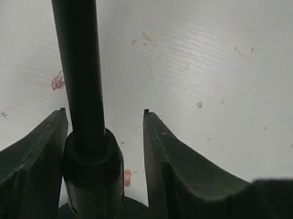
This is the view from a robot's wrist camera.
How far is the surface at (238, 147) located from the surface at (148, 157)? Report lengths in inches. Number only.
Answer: 7.7
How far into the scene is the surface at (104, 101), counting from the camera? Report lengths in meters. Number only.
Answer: 0.277
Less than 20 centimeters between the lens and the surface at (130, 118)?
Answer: no
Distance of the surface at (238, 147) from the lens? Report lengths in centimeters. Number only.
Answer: 30.3
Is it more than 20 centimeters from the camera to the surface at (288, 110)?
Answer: yes
